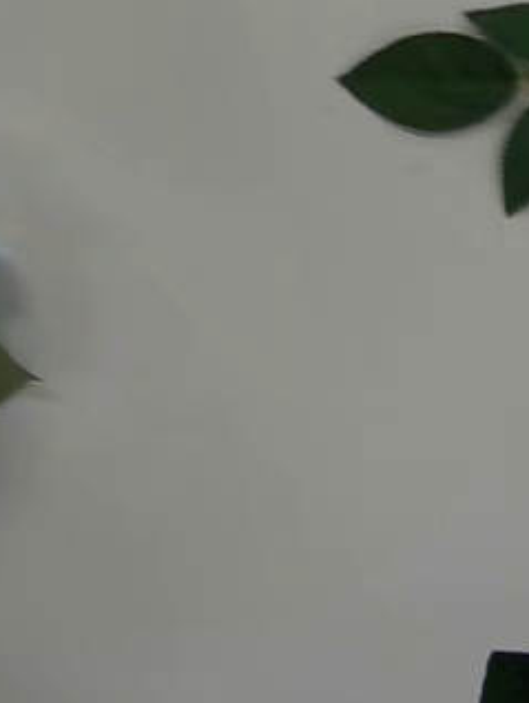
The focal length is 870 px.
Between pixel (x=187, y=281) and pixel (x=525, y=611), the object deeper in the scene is pixel (x=187, y=281).
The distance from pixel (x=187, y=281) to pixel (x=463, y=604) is 17.0 cm.
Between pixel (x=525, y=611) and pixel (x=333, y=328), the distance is 12.5 cm.
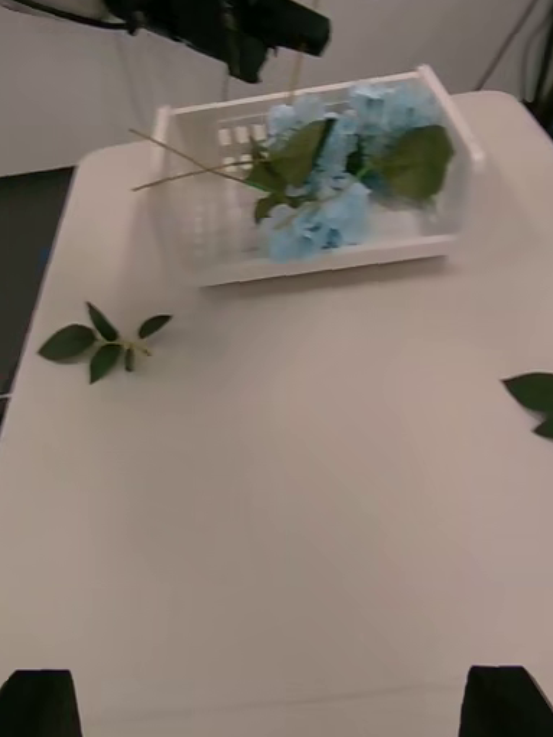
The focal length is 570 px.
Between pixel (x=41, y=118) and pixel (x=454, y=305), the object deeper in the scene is pixel (x=41, y=118).
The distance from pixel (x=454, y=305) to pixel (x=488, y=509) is 25.4 cm.
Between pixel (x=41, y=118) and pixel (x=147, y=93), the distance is 43.7 cm.
